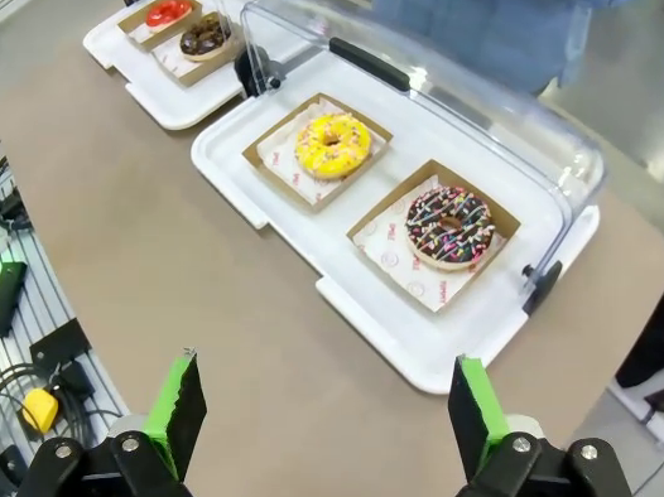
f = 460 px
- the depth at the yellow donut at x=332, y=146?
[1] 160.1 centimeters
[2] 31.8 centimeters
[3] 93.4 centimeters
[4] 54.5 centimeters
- 4
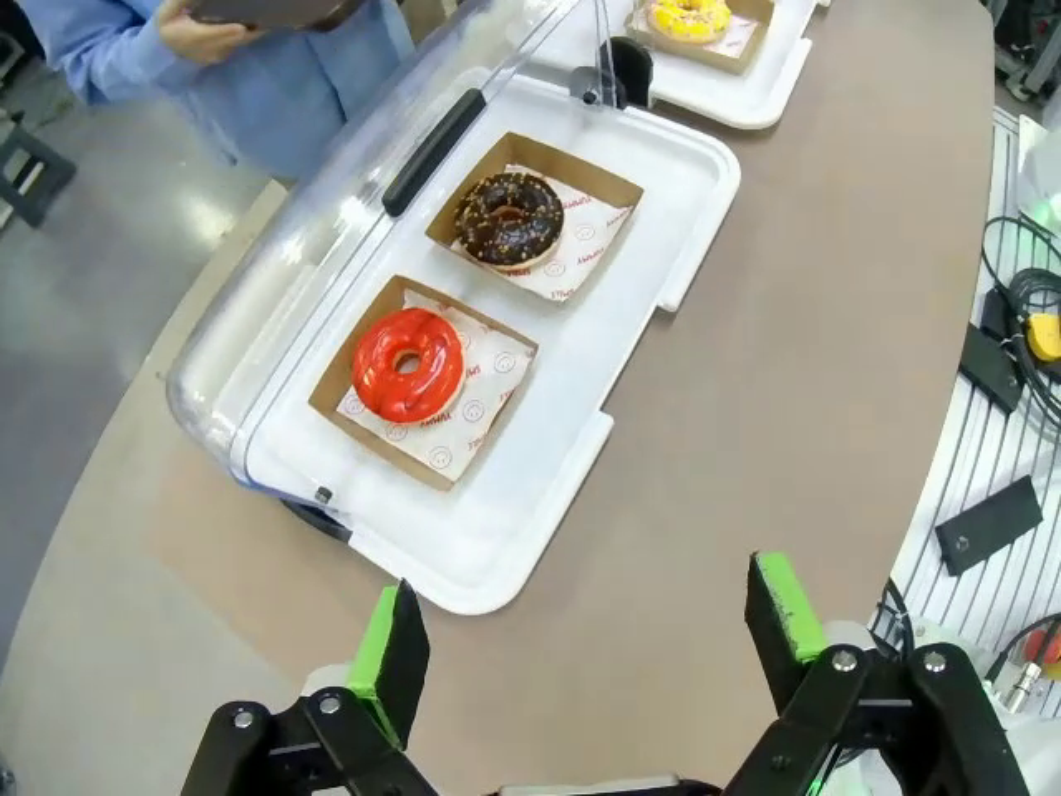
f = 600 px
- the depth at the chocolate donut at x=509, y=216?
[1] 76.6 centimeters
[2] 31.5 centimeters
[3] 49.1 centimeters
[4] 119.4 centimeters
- 3
